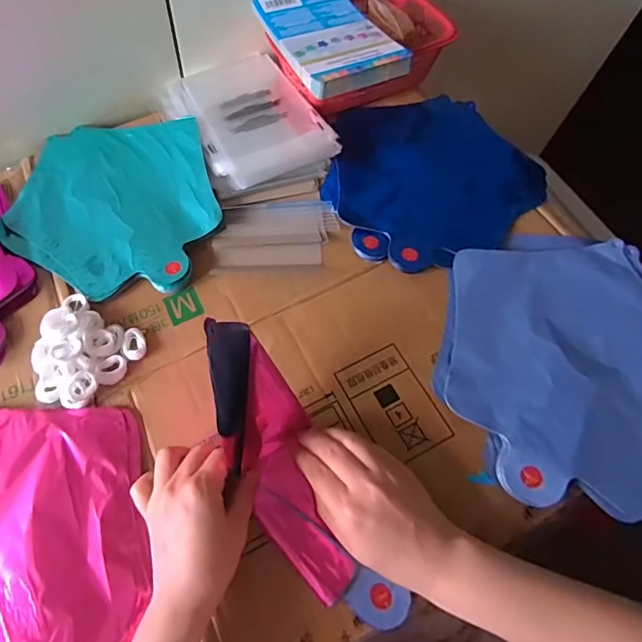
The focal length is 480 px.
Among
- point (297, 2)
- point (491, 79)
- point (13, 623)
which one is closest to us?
point (13, 623)

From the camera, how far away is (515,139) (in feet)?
4.96

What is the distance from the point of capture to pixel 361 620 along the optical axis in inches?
15.88

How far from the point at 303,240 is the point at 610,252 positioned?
12.42 inches

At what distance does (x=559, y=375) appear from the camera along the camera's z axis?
19.06 inches

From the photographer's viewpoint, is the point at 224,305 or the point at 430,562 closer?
the point at 430,562

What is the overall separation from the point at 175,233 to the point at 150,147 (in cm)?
13.7

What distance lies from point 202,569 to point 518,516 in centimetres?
25.6

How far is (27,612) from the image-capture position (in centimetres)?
36.2

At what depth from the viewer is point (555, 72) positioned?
1.30 m

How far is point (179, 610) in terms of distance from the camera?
33.3 cm

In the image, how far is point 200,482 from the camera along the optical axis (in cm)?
36.0

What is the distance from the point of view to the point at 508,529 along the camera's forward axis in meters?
0.45

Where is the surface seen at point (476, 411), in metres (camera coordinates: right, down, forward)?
(0.128, 0.071, 0.462)

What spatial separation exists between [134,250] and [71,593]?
29.4cm

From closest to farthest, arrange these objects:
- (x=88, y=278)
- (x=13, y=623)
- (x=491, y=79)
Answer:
(x=13, y=623) < (x=88, y=278) < (x=491, y=79)

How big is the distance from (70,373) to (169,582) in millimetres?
190

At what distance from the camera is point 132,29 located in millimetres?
582

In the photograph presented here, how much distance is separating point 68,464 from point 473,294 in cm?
40.0

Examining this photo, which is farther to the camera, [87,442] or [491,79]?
[491,79]

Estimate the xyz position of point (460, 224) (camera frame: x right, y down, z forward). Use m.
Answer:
(0.144, -0.107, 0.531)

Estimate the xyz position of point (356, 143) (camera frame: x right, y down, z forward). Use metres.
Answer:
(0.042, -0.221, 0.576)

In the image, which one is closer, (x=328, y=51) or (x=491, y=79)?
(x=328, y=51)
